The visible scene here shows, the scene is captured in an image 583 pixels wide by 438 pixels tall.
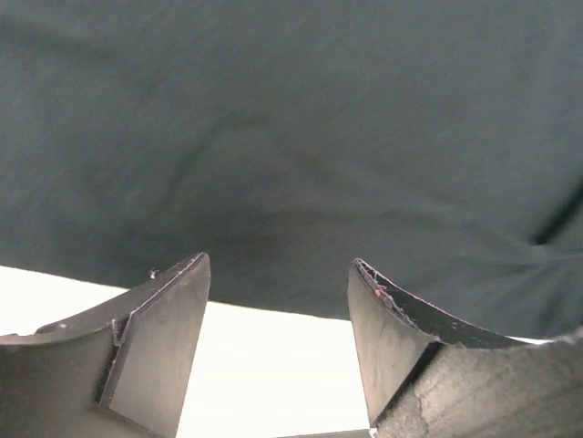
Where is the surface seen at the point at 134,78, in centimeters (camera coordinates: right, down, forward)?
(-7.9, -7.4, 18.2)

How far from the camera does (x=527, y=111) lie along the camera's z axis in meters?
0.29

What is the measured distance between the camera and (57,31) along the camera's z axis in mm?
166

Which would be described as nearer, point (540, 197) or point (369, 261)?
point (369, 261)

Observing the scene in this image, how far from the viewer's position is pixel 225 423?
0.25 m

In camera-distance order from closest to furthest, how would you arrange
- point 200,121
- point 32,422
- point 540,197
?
point 32,422
point 200,121
point 540,197

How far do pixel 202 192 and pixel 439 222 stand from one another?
18.6 centimetres

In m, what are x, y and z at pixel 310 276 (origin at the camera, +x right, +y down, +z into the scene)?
(0.014, 0.037, 0.249)

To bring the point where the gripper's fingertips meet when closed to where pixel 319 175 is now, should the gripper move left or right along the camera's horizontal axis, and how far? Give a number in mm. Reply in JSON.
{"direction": "right", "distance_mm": 24}

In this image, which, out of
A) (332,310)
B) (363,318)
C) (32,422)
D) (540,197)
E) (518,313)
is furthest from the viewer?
(518,313)

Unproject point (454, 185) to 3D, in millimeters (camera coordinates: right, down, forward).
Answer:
(128, -29, 278)

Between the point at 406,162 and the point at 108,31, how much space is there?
197 mm

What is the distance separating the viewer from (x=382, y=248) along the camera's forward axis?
267mm

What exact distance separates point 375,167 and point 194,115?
125mm

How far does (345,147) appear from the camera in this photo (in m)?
0.23

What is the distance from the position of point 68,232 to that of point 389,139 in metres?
0.20

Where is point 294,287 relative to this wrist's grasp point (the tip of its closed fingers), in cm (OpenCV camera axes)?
(0.8, 2.7, 9.7)

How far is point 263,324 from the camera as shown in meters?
0.25

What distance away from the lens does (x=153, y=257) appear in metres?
0.21

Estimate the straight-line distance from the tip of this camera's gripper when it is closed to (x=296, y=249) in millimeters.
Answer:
91

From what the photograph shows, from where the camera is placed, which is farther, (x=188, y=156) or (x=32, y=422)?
(x=188, y=156)

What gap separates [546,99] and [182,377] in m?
0.34

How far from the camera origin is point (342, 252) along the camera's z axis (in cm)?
25.5

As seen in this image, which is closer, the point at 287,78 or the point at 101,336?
the point at 101,336

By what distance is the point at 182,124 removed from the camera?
195 mm

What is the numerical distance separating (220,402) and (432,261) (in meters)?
0.19

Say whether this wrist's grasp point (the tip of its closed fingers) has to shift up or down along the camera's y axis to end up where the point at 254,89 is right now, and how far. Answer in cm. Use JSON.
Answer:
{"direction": "up", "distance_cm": 9.3}
